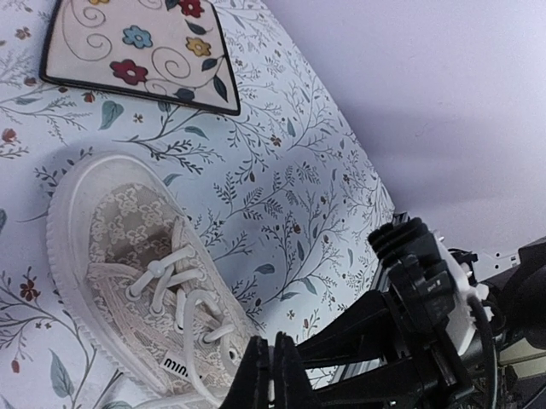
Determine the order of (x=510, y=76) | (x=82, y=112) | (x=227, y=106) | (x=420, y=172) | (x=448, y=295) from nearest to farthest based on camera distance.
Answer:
(x=448, y=295), (x=82, y=112), (x=227, y=106), (x=510, y=76), (x=420, y=172)

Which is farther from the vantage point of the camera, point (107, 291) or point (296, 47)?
point (296, 47)

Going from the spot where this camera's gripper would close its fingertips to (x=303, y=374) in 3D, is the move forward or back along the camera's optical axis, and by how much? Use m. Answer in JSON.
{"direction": "back", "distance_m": 0.025}

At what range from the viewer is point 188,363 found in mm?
131

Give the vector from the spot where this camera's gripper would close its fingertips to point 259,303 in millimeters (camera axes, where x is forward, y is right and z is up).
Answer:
(165, -10, -44)

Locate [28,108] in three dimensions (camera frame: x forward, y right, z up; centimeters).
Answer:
(16.1, -18.5, 7.0)

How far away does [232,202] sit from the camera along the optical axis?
0.921ft

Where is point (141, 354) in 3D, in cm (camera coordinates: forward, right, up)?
(13.0, -6.9, -8.2)

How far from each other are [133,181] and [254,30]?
0.402 metres

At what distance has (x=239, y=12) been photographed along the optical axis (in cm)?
43.2

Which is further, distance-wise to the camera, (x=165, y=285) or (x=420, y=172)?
(x=420, y=172)

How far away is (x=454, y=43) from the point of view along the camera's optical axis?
42.2 centimetres

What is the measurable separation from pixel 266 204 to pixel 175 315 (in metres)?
0.185

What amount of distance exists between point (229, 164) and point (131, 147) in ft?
0.341

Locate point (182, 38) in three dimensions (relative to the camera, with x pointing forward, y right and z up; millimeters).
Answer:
(294, -103, 190)

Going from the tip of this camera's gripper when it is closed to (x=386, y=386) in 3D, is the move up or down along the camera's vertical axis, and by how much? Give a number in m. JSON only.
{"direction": "down", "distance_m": 0.045}

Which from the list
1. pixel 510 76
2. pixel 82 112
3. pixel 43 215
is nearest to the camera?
pixel 43 215

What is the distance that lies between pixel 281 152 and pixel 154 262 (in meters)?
0.249

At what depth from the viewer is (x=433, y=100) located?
1.630ft

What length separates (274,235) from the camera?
305 millimetres

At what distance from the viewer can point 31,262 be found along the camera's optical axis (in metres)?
0.139

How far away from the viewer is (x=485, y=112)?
0.451m

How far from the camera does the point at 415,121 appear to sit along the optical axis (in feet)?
1.759

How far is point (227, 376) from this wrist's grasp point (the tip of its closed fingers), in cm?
6.2

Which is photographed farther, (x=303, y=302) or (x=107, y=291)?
(x=303, y=302)

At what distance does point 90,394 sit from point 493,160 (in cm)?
71.3

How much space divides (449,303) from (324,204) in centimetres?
29.7
